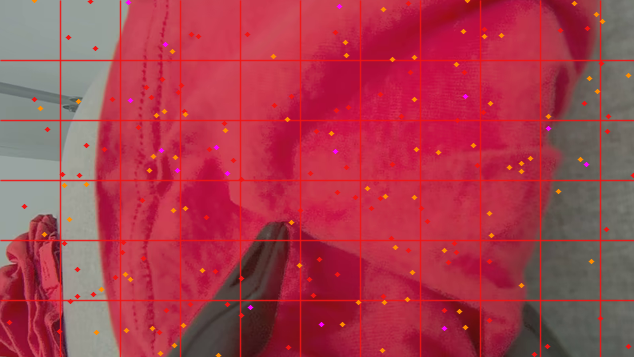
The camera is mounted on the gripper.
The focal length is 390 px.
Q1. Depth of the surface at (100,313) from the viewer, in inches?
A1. Approximately 12.1 inches.

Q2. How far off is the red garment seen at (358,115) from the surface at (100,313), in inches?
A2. Approximately 11.8 inches.

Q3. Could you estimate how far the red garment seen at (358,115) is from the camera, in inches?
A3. Approximately 3.6 inches.

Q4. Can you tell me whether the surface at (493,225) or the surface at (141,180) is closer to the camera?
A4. The surface at (493,225).

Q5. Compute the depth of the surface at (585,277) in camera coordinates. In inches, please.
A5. Approximately 3.1 inches.

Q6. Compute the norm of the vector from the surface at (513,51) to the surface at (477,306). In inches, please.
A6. Approximately 1.9 inches.

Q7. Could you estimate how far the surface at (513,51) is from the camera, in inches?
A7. Approximately 2.9 inches.

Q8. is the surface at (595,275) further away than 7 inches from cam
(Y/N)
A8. N.

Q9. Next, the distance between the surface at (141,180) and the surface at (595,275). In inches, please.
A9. Approximately 5.5 inches.

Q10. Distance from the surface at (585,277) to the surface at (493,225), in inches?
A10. Approximately 1.1 inches.

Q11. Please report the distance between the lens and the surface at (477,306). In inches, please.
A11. Approximately 2.7 inches.

